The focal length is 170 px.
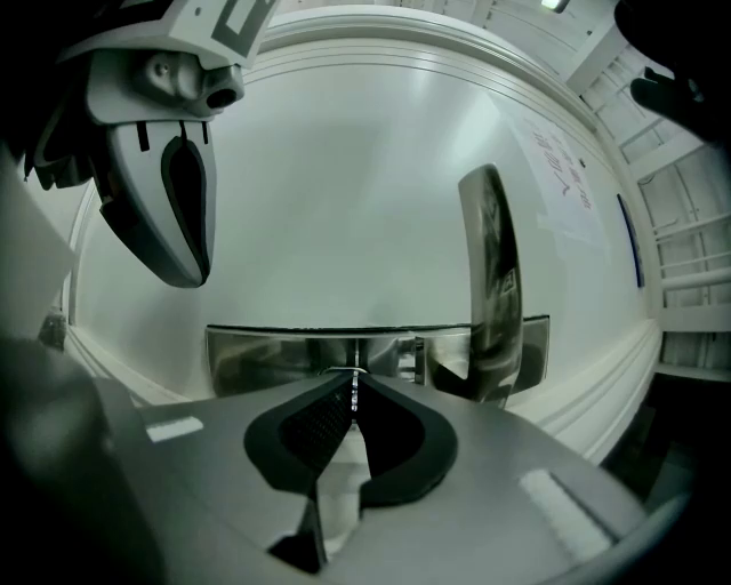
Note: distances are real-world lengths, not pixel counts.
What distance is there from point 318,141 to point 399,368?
8.95 inches

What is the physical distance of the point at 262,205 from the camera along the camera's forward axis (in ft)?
0.46

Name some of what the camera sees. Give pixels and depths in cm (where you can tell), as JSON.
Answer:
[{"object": "handle", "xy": [490, 275], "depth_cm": 6.8}, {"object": "steel lock plate", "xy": [268, 358], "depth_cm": 11.8}, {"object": "key", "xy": [355, 392]}]

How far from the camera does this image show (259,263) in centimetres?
13.5

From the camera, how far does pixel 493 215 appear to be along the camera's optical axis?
0.213ft

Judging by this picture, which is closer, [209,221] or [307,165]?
[209,221]

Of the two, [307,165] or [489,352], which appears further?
[307,165]

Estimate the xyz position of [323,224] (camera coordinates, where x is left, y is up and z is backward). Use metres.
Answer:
(0.033, 0.054, -0.138)

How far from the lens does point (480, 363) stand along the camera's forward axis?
6.9 cm

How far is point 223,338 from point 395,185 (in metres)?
0.20

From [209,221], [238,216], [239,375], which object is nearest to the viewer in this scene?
[209,221]

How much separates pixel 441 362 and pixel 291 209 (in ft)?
0.57

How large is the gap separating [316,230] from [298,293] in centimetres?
5.4

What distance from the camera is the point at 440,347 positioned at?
114 millimetres

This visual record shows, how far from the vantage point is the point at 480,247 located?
7.2 cm

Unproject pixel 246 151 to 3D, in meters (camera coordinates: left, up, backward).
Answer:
(0.136, 0.159, -0.145)

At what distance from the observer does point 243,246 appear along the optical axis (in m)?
0.14

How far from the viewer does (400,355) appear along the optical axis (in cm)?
11.7
